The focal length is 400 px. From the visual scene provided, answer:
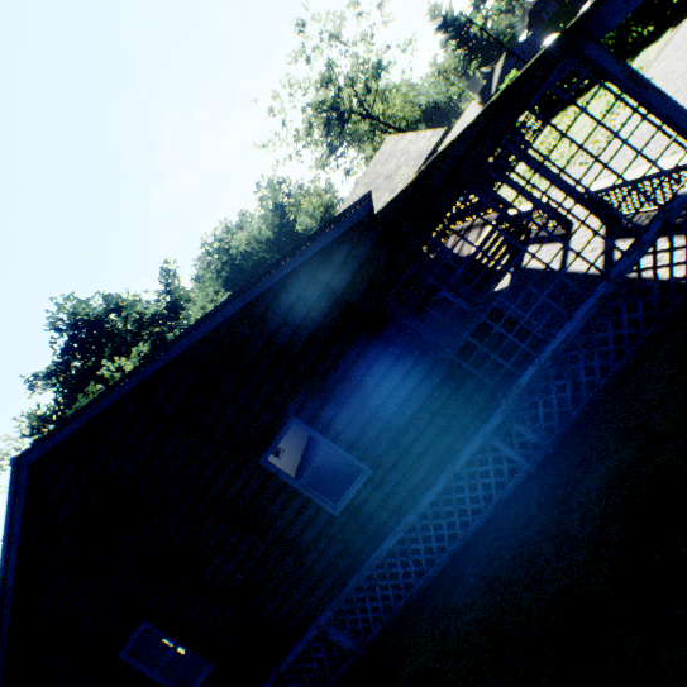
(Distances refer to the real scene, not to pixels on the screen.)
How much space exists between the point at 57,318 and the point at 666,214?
176 ft

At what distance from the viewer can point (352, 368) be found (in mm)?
6260

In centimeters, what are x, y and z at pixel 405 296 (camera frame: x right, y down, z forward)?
(243, -185, 1592)

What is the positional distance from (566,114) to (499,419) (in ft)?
72.0

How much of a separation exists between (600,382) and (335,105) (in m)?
42.8

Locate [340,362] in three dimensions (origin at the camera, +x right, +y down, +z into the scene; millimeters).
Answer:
(-45, 289, 6252)

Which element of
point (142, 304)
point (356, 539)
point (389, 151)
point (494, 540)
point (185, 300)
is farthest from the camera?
point (185, 300)

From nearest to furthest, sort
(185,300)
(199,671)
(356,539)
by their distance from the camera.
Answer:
(356,539)
(199,671)
(185,300)

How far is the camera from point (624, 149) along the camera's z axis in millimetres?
11168

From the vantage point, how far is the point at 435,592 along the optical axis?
6.70 m

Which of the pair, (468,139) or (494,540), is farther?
(494,540)

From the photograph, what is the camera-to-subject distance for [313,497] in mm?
6772

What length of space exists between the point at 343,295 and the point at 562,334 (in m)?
3.24

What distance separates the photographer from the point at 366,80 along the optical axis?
40.1m

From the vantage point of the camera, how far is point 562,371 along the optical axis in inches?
266

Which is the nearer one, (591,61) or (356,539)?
(591,61)

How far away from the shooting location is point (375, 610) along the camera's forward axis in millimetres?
7986

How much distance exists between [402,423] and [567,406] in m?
2.50

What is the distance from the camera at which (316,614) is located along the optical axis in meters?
7.27

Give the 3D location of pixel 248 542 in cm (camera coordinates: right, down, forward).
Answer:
(-164, 342, 707)

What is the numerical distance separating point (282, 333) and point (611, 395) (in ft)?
16.1

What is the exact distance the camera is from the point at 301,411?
648 cm
